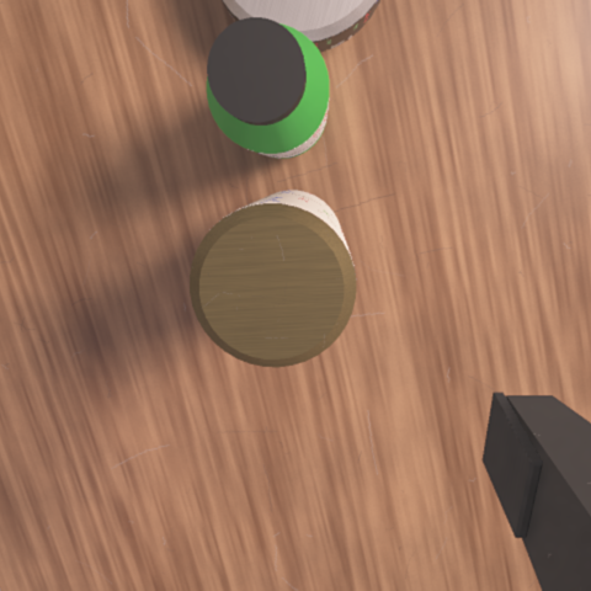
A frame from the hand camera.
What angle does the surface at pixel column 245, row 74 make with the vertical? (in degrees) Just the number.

90

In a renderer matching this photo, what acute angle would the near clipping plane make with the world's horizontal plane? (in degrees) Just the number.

13

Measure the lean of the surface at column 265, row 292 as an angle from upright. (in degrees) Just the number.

90

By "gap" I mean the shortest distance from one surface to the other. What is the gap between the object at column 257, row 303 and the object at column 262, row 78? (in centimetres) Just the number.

1.6

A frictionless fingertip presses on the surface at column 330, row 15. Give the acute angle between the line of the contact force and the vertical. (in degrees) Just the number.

1

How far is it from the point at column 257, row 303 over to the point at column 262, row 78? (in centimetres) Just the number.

6.8

